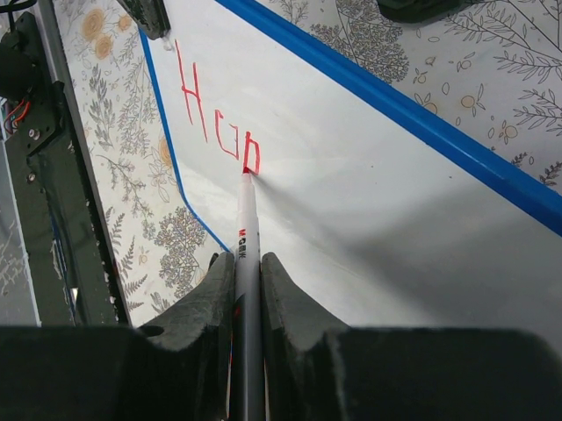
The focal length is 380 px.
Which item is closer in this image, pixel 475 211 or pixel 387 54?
pixel 475 211

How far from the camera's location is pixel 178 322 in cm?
7.9

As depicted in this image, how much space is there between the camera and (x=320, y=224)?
6.65 inches

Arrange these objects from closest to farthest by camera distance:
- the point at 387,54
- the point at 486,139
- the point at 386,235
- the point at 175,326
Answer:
1. the point at 175,326
2. the point at 386,235
3. the point at 486,139
4. the point at 387,54

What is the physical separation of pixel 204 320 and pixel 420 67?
0.880 feet

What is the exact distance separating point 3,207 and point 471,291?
56.0 cm

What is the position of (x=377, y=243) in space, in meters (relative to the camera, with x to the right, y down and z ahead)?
(0.035, 0.012, 0.144)

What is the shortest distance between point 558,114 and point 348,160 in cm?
19.7

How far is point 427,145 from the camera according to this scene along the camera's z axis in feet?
0.328

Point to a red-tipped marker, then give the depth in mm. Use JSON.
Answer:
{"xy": [245, 211], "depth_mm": 162}

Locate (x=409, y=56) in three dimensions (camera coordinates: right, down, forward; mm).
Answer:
(94, -114, 289)

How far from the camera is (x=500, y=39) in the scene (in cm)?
26.6

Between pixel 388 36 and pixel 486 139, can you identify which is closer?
pixel 486 139

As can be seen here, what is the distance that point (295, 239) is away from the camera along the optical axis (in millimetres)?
199

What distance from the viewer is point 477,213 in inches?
3.95

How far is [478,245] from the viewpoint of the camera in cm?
10.6

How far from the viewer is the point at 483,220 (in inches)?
3.94

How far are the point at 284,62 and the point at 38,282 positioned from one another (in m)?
0.447
